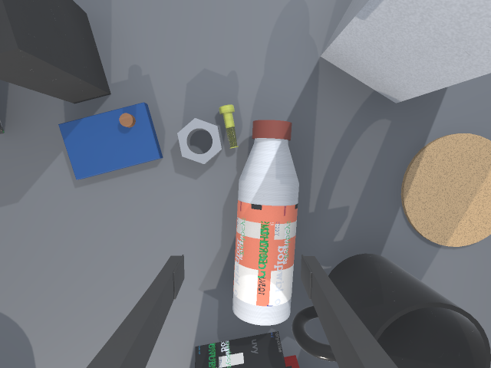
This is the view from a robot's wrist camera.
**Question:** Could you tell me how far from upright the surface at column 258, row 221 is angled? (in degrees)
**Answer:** about 70 degrees

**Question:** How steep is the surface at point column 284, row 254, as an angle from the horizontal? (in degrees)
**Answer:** about 32 degrees

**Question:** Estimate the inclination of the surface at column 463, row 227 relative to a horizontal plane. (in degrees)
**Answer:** about 0 degrees

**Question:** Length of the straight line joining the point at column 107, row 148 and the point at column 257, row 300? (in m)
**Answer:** about 0.17m

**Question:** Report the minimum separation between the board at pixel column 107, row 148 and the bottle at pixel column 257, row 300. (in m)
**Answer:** about 0.07m

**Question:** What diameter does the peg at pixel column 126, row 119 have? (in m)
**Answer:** about 0.01m

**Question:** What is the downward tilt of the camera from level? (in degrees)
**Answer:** about 84 degrees

